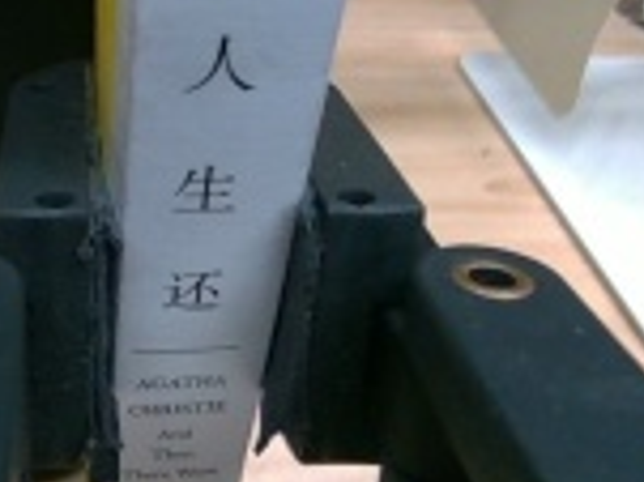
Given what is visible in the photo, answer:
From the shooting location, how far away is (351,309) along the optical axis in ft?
0.282

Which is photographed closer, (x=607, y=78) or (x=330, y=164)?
(x=330, y=164)

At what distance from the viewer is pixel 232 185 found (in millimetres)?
79

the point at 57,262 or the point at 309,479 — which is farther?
the point at 309,479

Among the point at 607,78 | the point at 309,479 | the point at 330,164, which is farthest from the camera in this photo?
the point at 607,78

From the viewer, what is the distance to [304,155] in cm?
8.0

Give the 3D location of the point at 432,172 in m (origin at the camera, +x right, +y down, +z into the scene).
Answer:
(0.029, -0.020, 0.273)

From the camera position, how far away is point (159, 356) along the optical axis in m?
0.088

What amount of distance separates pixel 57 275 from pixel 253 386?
2.5cm

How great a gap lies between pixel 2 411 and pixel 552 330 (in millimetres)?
42

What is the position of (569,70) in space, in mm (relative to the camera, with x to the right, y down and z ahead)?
(63, -46, 262)

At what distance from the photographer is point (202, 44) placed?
0.232 ft

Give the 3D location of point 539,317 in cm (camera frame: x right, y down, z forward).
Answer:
(1.6, 0.6, 7.8)

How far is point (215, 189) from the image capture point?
0.260ft

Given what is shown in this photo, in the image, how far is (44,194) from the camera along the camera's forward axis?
79mm

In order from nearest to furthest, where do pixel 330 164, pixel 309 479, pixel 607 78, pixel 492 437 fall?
pixel 492 437, pixel 330 164, pixel 309 479, pixel 607 78

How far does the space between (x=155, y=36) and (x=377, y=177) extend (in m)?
0.028

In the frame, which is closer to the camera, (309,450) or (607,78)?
(309,450)

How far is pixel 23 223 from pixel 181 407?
2.7 cm

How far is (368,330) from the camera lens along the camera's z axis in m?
0.088

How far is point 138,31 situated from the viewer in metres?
0.069

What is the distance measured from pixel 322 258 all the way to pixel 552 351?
2.0 cm
